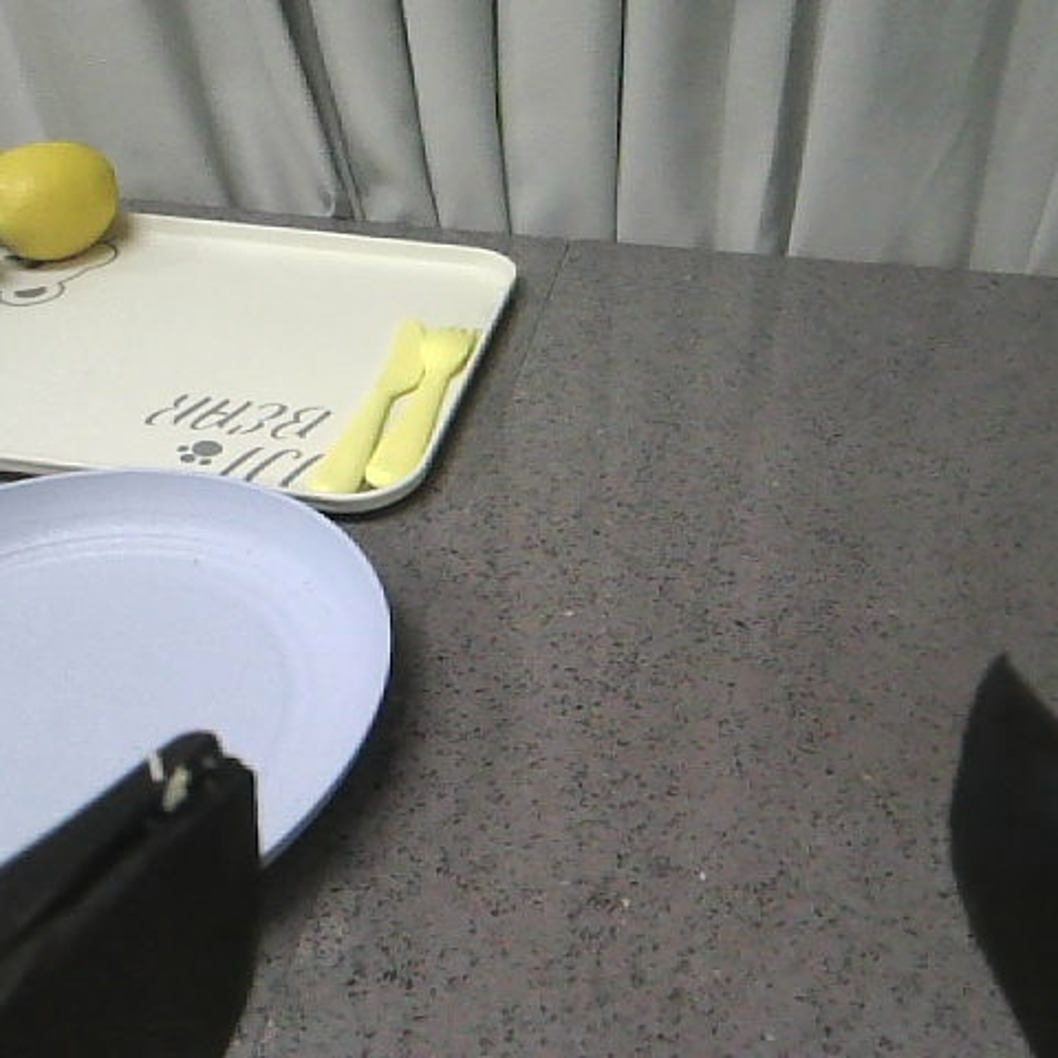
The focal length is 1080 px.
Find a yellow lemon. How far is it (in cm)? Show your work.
Pixel: (45, 197)
Endpoints: (47, 144), (47, 258)
Apparent size = 258 - 144 = 114 px
Real size ≈ 6.5 cm
Distance from the camera = focal length × real size / apparent size = 1080 × 6.5 / 114 = 61.6 cm
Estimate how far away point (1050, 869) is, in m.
0.094
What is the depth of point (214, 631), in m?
0.409
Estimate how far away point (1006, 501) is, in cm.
49.5
